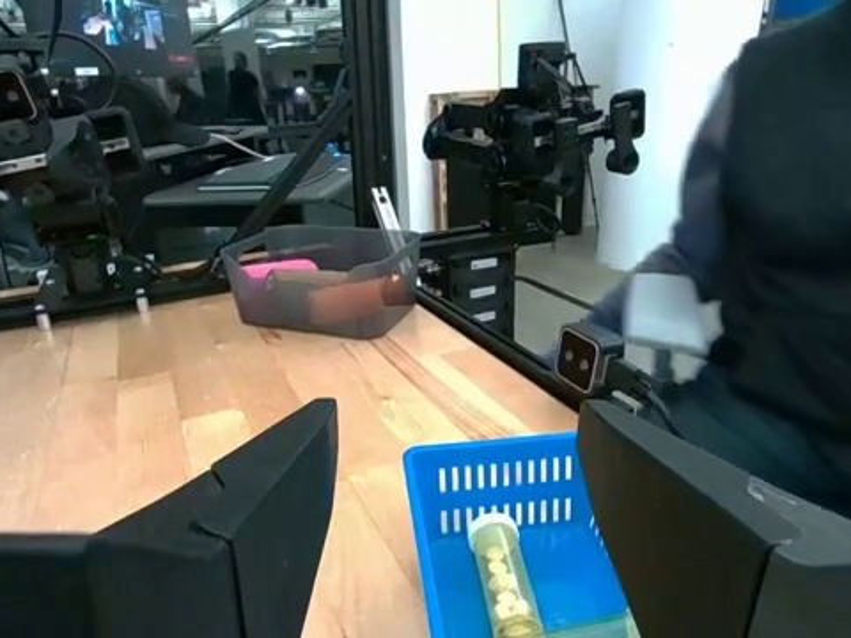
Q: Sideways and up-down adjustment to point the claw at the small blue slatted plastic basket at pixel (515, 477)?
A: Along its own axes, the gripper should go toward the small blue slatted plastic basket by 57 mm to the right and 148 mm down.
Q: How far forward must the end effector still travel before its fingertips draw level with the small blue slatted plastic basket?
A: Along the tool axis, the small blue slatted plastic basket sits beyond the tool tip by 194 mm.
